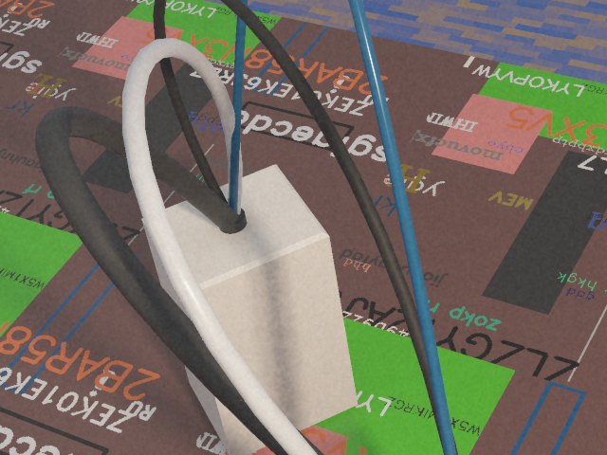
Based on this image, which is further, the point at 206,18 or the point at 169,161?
the point at 206,18

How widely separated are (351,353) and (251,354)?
96 millimetres

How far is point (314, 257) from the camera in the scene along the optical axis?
616 mm

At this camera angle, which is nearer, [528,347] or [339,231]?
[528,347]

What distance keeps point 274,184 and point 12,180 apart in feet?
0.899

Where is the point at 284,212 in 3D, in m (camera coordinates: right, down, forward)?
(-0.009, -0.007, 0.624)

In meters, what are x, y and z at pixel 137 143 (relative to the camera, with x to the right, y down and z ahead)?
(-0.043, -0.022, 0.363)

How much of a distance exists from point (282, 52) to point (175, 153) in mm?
400

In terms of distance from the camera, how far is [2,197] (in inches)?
33.34

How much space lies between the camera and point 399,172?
401 mm

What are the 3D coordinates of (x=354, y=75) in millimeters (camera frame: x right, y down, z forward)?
(32, -97, 888)

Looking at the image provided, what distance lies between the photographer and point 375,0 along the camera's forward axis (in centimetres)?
243.9

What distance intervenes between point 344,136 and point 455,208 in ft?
0.314

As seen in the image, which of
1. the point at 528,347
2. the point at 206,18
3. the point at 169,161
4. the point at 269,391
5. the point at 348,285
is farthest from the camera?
the point at 206,18

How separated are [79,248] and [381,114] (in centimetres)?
43.7

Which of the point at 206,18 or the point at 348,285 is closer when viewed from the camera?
the point at 348,285

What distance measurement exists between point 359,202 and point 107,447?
29.5cm

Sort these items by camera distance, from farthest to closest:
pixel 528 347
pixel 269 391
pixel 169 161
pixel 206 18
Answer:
pixel 206 18, pixel 528 347, pixel 269 391, pixel 169 161

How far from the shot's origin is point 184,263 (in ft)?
1.153

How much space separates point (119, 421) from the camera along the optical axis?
705 mm

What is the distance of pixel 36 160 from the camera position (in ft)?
2.850

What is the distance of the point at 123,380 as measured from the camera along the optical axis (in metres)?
0.725

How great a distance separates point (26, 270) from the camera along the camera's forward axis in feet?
2.613
